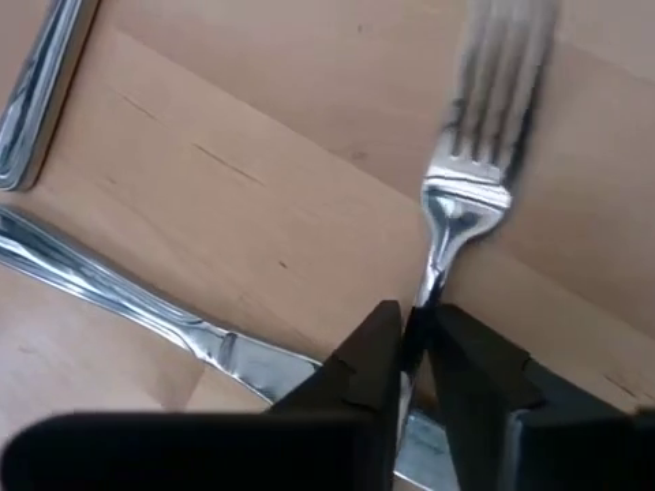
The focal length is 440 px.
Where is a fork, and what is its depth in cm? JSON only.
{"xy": [475, 168], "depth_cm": 9.0}
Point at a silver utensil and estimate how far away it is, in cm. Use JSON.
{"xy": [29, 120], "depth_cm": 13.1}
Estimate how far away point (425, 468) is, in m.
0.097
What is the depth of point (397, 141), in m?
0.097
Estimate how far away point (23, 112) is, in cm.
13.1
